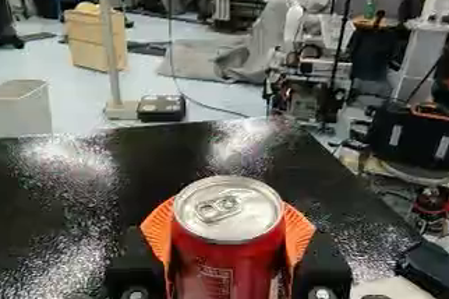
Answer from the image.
How far is the silver lid from where the picture was taken (meters)?
Approximately 0.166 meters.
Verify: width of the silver lid > 0.12 meters?
Nope.
